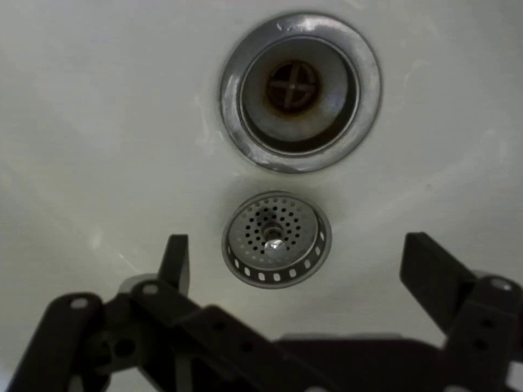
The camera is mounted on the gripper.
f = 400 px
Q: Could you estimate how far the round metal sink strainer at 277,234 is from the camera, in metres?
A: 0.32 metres.
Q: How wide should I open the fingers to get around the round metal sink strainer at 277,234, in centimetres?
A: 8 centimetres
